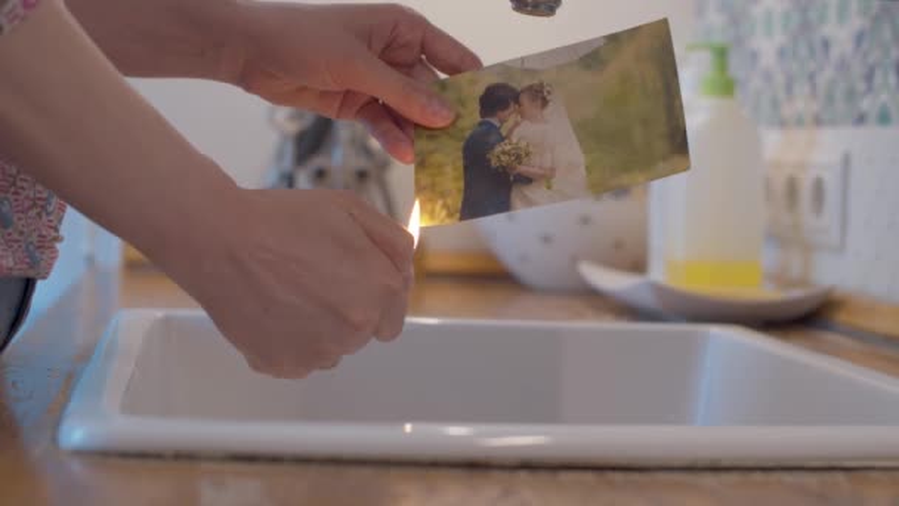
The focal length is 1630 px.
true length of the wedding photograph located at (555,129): 0.16 m
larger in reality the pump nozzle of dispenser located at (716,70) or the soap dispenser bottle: the soap dispenser bottle
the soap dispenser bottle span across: 0.07 m
